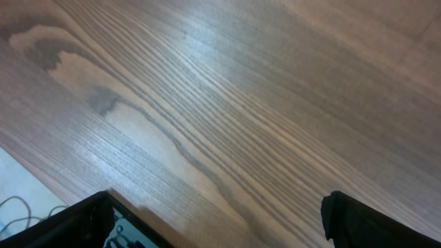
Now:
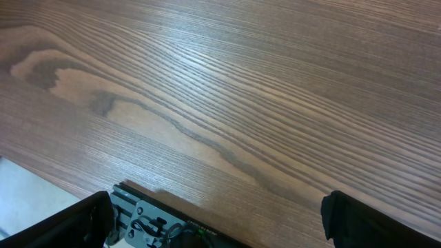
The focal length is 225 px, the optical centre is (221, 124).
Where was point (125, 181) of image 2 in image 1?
[110, 190]
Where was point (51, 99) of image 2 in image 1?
[48, 82]
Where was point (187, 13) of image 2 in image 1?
[216, 28]
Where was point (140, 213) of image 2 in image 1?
[119, 231]
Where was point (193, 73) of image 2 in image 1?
[208, 95]
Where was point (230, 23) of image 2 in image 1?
[260, 51]
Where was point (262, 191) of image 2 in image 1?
[252, 237]
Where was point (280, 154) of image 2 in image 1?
[279, 204]
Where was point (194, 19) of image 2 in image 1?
[222, 37]
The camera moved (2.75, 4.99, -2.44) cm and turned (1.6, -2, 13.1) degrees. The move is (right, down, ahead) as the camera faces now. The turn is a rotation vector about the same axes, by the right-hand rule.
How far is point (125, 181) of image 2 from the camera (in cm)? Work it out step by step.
Match in image 1: (110, 190)
Lens distortion: small
Without the rotation = (110, 190) rotated by (-1.6, 2, -13.1) degrees = (137, 218)
Disparity in y = 218 - 181 = 37 px
Pixels from centre = 218 - 124 = 94 px
Depth = (focal length * move down - pixels from centre * move ahead) / disparity = (225 * 4.99 - 94 * (-2.44)) / 37 = (1122.75 - (-229.36)) / 37 = 1352.11 / 37 = 36.5 cm
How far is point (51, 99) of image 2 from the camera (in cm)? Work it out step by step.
Match in image 1: (48, 82)
Lens distortion: small
Without the rotation = (48, 82) rotated by (-1.6, 2, -13.1) degrees = (56, 128)
Disparity in y = 128 - 99 = 29 px
Pixels from centre = 128 - 124 = 4 px
Depth = (focal length * move down - pixels from centre * move ahead) / disparity = (225 * 4.99 - 4 * (-2.44)) / 29 = (1122.75 - (-9.76)) / 29 = 1132.51 / 29 = 39.1 cm
